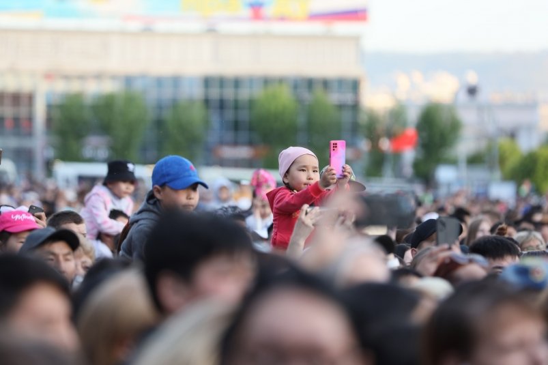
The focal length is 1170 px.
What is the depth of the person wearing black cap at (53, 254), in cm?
581.2
